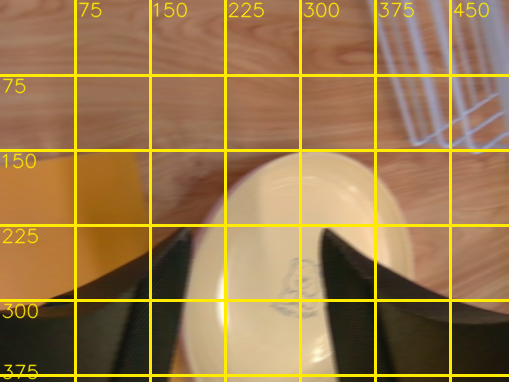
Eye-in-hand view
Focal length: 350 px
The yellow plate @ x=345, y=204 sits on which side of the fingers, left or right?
right
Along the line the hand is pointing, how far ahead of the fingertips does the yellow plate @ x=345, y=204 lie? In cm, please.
9.3 cm
